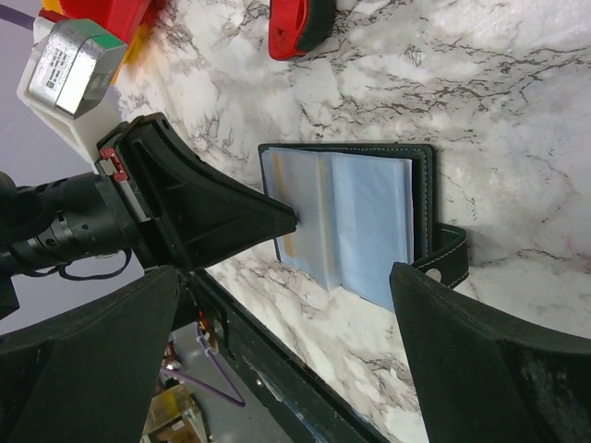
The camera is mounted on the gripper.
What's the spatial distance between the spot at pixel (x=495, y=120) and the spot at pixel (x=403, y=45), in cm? About 5.8 cm, straight-line.
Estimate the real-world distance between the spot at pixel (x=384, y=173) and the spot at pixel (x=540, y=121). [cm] Straight line: 7.2 cm.
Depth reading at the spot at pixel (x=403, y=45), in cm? The depth is 17.2 cm.
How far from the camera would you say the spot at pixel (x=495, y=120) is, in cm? Roughly 14.9 cm.
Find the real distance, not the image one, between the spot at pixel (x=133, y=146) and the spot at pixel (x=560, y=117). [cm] 20.4 cm
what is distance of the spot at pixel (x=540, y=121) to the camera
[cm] It's about 13.6 cm away.
